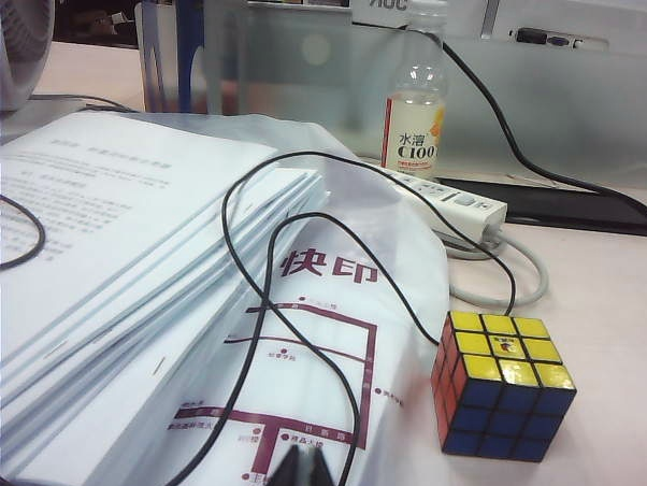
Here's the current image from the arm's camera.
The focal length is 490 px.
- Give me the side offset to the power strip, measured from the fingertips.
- It comes to 11.3 centimeters right.
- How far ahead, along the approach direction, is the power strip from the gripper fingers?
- Approx. 34.6 centimeters.
